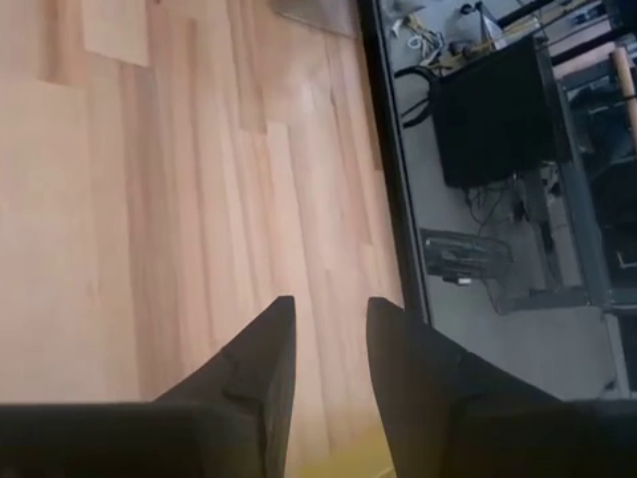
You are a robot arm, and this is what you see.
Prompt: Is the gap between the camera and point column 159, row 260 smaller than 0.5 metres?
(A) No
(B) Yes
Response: (B) Yes

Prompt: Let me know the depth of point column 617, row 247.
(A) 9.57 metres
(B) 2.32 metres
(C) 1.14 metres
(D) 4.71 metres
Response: (B) 2.32 metres

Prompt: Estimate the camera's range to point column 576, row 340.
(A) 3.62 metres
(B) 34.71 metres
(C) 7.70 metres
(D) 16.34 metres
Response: (A) 3.62 metres

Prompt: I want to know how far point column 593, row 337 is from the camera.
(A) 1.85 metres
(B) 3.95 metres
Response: (B) 3.95 metres

